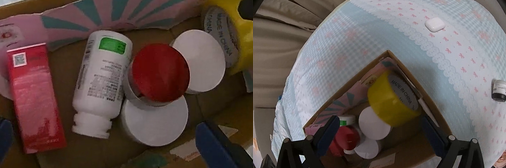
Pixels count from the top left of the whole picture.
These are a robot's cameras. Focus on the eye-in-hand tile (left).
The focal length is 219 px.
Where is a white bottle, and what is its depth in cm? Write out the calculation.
Pixel: (101, 82)
Edges: (90, 136), (111, 31)
Span in pixels = √((111 - 90)² + (136 - 31)²) = 107 px
Real span ≈ 10.3 cm
Distance from the camera = focal length · real span / span in pixels = 219 · 10.3 / 107 = 21.1 cm
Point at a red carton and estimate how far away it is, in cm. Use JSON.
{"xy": [36, 96], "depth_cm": 18.7}
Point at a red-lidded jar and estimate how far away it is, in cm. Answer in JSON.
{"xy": [160, 73], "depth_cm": 17.3}
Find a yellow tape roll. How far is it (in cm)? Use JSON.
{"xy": [232, 33], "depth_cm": 21.1}
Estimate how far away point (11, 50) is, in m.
0.194
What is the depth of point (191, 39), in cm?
21.2
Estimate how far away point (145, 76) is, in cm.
17.1
